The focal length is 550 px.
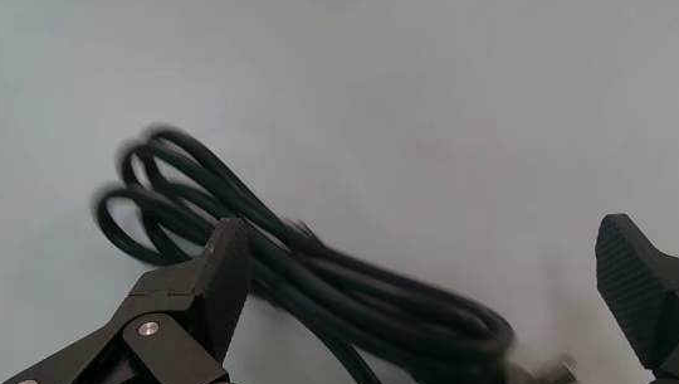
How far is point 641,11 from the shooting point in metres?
0.25

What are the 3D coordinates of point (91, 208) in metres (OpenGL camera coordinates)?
(-0.117, -0.008, -0.270)

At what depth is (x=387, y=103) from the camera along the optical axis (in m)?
0.26

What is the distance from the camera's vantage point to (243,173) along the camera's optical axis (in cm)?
26.1

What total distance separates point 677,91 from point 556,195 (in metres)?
0.08

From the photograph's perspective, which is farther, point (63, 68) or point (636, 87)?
point (63, 68)

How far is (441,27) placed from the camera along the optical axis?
0.893 feet

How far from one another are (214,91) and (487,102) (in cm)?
13.6

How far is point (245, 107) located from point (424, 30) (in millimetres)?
97

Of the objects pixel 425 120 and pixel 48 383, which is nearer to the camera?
pixel 48 383

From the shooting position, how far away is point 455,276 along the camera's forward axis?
0.22 metres

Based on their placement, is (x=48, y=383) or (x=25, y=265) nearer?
(x=48, y=383)

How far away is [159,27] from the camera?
310 mm

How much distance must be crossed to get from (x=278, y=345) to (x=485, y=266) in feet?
0.30

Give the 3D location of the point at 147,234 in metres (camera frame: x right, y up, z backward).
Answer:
(-0.084, -0.019, -0.248)

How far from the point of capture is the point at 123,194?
24.9 cm

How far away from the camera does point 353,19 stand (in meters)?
0.28

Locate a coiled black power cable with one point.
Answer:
(355,286)
